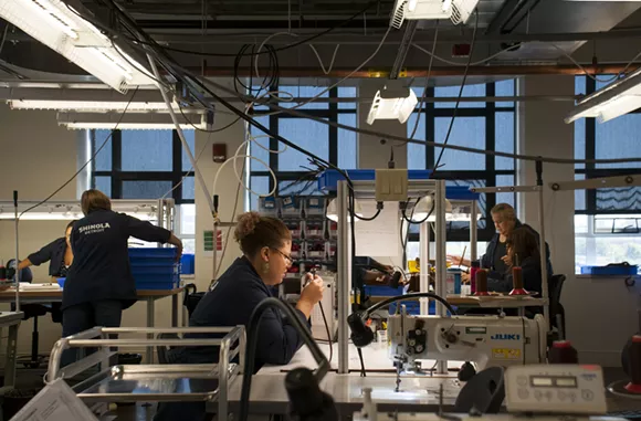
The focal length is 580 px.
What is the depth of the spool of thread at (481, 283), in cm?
295.3
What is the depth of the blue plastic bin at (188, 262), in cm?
643.0
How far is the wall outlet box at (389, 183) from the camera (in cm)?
212.9
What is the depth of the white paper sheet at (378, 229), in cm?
273.0
